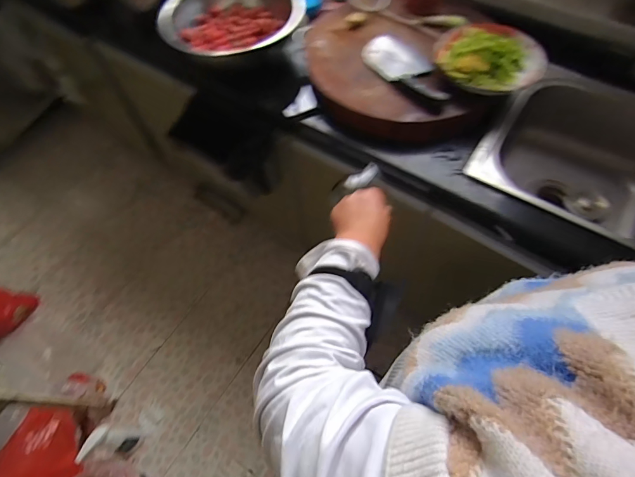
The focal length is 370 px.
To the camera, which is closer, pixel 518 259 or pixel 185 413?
pixel 518 259

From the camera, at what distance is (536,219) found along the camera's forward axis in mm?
661

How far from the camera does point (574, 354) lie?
6.93 inches

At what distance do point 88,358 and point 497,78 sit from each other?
1483 mm

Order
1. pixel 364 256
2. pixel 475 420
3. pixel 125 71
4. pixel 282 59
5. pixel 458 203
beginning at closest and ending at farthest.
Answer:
pixel 475 420, pixel 364 256, pixel 458 203, pixel 282 59, pixel 125 71

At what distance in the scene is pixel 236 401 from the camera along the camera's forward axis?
123.8 cm

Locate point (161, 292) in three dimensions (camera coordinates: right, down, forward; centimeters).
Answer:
(-56.1, 19.5, 132.9)

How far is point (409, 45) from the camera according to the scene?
2.680 feet

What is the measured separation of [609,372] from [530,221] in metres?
0.574

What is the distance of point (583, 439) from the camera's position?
0.138m

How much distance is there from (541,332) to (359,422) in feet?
0.383

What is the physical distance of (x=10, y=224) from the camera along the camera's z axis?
147.0cm

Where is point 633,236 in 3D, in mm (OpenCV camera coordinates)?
(721, -5, 844)

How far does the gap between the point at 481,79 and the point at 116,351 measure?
4.415ft

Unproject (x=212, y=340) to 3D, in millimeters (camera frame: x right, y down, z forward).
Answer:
(-365, 354, 1289)

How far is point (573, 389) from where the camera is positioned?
168mm

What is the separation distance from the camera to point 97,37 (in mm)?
1003

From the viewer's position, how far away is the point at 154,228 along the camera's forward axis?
1443 mm

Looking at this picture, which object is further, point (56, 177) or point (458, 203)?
point (56, 177)

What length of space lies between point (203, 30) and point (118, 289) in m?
0.971

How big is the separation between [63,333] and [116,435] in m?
0.518

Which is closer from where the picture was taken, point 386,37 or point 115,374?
point 386,37

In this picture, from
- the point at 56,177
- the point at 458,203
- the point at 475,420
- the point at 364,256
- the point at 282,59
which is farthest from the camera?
the point at 56,177
